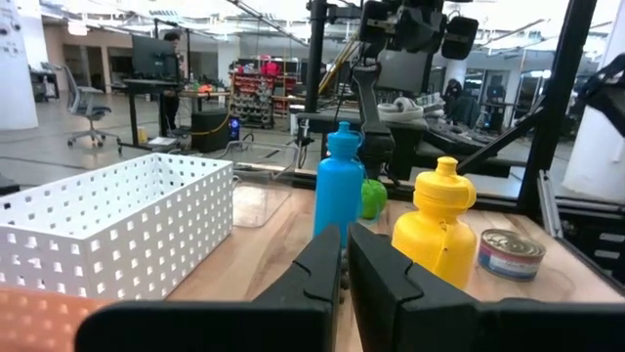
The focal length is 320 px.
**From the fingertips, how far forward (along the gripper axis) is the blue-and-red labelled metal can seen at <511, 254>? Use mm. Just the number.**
287

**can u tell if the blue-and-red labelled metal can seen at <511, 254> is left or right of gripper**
right

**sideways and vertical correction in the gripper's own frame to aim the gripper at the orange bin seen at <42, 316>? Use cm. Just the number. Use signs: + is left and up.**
[+24.3, -14.6]

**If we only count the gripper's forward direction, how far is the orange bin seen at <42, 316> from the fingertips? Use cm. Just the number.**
11.4

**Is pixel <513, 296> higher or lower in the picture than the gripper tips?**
lower

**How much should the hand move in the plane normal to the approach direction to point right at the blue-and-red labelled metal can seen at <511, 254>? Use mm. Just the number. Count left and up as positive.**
[-268, -198]

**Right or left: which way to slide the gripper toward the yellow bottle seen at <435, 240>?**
right

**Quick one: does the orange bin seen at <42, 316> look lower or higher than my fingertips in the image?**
lower

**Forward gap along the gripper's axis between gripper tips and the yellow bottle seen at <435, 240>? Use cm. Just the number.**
13.3

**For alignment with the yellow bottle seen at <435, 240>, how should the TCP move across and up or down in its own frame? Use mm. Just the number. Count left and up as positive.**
[-89, -82]

